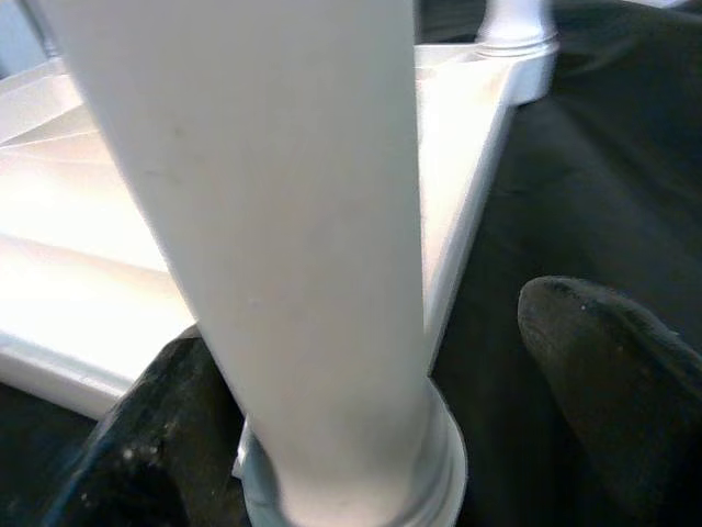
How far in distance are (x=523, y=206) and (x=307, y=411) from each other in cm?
19.3

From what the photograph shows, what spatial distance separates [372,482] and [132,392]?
0.040 m

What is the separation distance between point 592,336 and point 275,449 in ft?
0.184

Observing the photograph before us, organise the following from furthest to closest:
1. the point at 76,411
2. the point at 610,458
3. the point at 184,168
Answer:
the point at 76,411 → the point at 610,458 → the point at 184,168

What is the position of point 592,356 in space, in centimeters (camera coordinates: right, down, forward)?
(4.0, 1.6, 7.4)

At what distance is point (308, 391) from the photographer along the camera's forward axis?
0.065m

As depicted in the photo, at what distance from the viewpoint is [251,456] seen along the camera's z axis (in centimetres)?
7.8

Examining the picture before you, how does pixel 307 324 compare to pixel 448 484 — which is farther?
pixel 448 484

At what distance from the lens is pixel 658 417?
0.061 meters

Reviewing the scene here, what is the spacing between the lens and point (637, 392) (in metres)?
0.064

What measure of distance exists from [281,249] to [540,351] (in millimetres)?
62

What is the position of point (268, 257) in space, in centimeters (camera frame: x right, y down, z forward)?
(-1.1, 0.0, 5.7)

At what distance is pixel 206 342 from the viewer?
0.220 ft

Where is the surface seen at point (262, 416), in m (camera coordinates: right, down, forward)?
(-0.014, 0.025, 0.070)

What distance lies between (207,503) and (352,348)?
3.2cm

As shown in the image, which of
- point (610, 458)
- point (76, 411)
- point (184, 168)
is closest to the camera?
point (184, 168)

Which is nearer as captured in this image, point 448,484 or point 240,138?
point 240,138

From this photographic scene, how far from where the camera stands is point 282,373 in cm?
6.3

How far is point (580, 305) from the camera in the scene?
7.8cm

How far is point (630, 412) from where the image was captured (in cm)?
6.6

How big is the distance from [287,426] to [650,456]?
0.172 feet

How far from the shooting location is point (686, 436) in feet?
0.198
